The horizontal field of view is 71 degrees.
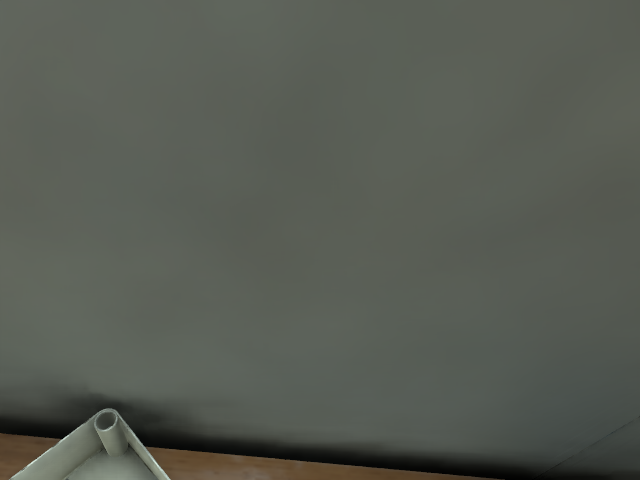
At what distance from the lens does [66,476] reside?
0.364 metres

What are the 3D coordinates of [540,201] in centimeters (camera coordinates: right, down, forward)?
(9.6, -1.7, 19.5)

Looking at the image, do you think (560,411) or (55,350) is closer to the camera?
(55,350)

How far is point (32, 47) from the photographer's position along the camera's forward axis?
0.503 ft

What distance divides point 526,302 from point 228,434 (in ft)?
0.944

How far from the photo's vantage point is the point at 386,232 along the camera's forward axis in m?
0.212

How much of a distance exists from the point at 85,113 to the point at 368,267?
0.472 ft

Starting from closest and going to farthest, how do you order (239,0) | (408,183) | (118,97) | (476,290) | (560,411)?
1. (239,0)
2. (118,97)
3. (408,183)
4. (476,290)
5. (560,411)

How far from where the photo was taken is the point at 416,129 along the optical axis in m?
0.172

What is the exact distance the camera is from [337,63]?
154mm

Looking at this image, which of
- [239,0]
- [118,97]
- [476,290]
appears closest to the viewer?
[239,0]

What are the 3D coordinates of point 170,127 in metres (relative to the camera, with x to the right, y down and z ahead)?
(-0.058, -0.044, 0.175)

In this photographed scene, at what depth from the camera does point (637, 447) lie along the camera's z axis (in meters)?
0.394

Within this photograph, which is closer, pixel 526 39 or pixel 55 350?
pixel 526 39

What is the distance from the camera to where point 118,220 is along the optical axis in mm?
212

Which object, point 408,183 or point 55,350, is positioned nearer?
point 408,183

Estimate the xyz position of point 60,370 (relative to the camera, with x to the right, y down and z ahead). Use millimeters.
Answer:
(-188, 95, 324)

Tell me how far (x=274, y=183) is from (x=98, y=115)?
7.3 centimetres

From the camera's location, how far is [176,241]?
22.1 centimetres

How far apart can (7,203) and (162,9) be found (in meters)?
0.127

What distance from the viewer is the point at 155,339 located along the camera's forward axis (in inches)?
11.38

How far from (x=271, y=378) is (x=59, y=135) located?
0.213 meters

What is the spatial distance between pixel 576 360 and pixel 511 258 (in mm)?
121
